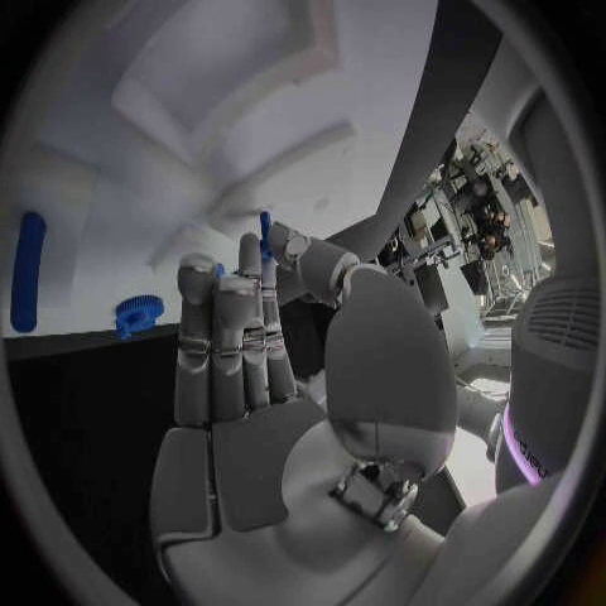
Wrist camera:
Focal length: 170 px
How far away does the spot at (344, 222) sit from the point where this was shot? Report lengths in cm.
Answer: 22.1
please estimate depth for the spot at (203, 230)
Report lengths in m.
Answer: 0.118
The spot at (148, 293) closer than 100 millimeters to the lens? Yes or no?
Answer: No.
